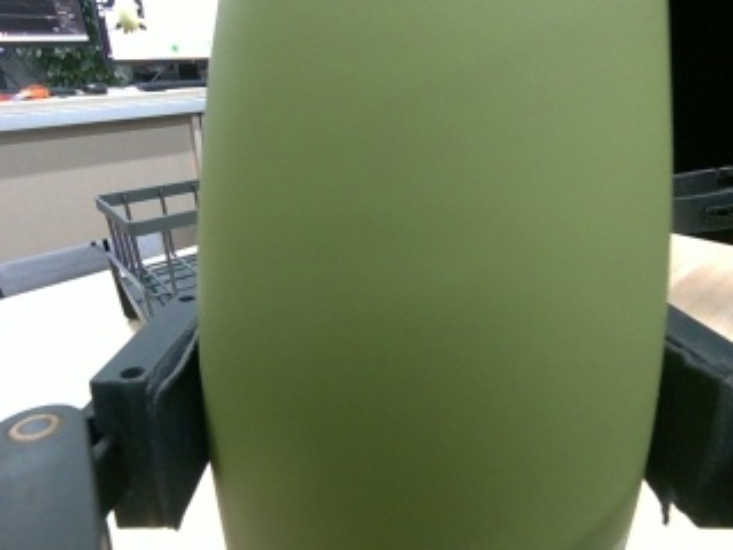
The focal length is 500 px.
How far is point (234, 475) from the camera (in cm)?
7.2
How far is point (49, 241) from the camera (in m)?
1.46
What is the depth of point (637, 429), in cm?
6.7
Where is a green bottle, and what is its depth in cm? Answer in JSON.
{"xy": [438, 138], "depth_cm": 5.2}
